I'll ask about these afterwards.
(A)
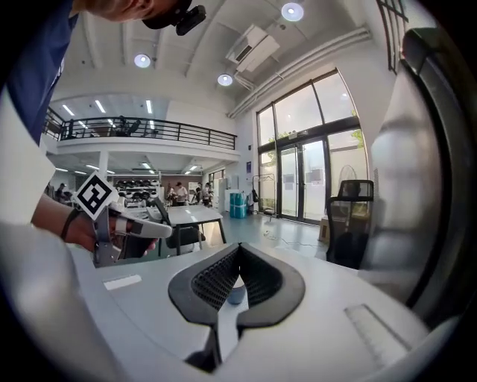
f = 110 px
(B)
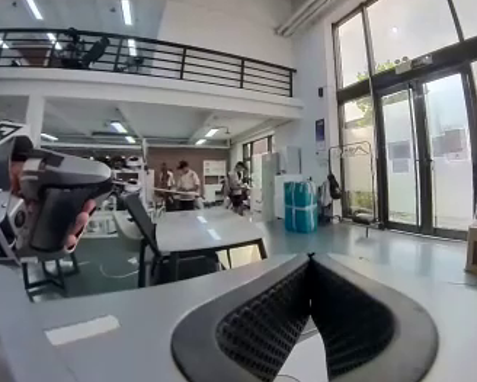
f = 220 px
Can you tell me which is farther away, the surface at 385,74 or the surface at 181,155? the surface at 181,155
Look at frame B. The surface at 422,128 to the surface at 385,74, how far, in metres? 1.14 meters
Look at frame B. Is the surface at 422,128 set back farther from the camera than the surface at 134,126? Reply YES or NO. NO
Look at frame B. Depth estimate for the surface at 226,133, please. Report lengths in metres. 6.41 meters
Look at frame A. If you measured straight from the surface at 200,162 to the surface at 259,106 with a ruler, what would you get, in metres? 3.96 meters
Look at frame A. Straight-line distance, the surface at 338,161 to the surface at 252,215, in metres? 3.22 meters
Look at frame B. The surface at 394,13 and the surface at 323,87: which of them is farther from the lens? the surface at 323,87
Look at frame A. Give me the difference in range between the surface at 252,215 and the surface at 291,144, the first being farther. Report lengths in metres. 0.92 meters
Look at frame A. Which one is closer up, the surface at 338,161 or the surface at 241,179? the surface at 338,161
